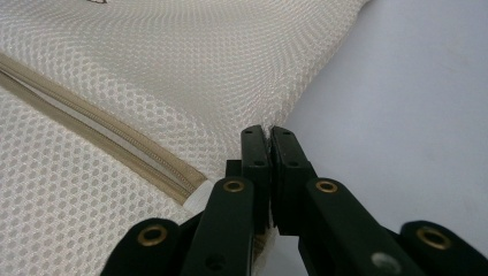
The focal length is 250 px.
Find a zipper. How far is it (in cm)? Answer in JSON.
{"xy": [116, 145], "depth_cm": 12.6}
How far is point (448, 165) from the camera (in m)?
0.15
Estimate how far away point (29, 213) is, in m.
0.11
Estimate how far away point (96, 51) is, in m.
0.16
